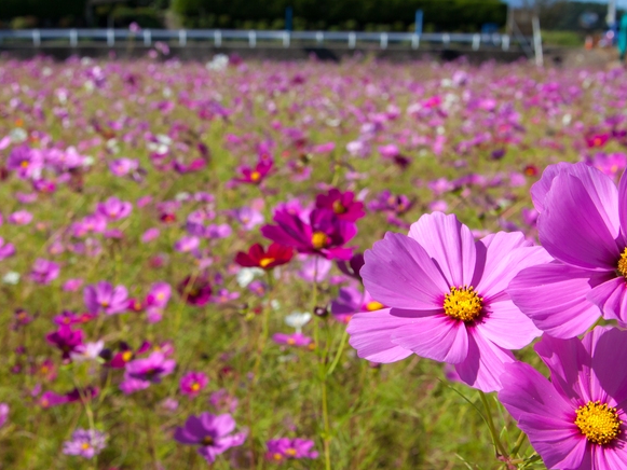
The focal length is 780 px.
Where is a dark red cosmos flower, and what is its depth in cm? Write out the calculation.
Position in the image: (312, 233)
Edges: (262, 227), (351, 238)
Size in pixels = sqrt((351 - 262)^2 + (238 - 227)^2) = 90 px
Physical size ≈ 6.3 cm
Depth = focal length * physical size / size in pixels = 780 * 6.3 / 90 = 54.6 cm
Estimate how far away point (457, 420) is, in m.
0.689
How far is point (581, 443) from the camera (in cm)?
46.5
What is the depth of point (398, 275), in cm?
47.5
